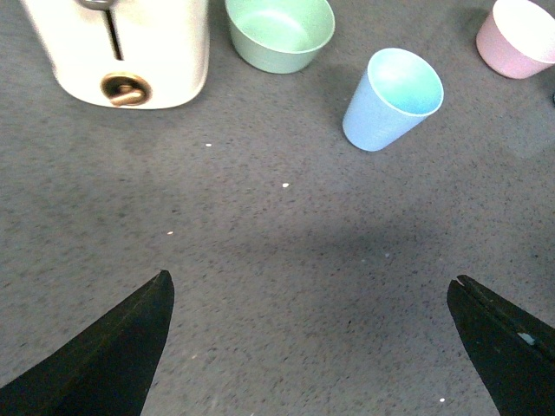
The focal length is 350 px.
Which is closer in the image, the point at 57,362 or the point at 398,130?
the point at 57,362

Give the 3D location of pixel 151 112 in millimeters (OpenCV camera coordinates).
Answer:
(-121, -97, 332)

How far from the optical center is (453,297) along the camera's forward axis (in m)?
0.100

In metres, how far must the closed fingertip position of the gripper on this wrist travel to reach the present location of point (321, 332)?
0.207

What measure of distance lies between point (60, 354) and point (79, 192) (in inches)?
10.08

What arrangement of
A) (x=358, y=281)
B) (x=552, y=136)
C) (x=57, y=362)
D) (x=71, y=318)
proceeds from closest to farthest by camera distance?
(x=57, y=362) < (x=71, y=318) < (x=358, y=281) < (x=552, y=136)

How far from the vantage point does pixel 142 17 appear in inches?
8.89

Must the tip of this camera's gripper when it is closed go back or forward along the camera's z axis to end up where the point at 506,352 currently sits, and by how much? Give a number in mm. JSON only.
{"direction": "back", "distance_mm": 23}

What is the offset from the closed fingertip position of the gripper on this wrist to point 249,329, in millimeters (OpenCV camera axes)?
(-31, 73, 177)

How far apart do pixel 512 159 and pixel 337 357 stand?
333mm

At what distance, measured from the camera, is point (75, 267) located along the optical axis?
26.5 cm

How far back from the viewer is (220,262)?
0.963 ft

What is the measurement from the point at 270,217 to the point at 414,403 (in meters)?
0.200

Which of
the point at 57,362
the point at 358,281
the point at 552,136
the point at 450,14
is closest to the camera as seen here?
the point at 57,362

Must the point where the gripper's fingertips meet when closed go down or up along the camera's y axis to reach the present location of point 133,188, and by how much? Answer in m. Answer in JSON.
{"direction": "up", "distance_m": 0.043}

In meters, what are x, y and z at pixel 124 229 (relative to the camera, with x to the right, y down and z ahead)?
(-0.126, 0.013, 0.285)

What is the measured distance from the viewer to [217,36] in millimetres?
387

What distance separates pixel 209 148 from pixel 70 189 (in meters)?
0.124

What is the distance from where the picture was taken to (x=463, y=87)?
0.452 m

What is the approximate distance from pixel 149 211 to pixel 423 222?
26.8cm

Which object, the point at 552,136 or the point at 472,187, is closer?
the point at 472,187

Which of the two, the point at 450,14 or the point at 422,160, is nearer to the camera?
the point at 422,160

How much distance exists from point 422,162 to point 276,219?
0.189m

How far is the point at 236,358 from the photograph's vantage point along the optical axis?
268mm

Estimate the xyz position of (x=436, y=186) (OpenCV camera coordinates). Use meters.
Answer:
(0.175, -0.029, 0.379)

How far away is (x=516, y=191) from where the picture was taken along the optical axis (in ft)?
1.325

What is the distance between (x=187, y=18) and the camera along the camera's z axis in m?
0.243
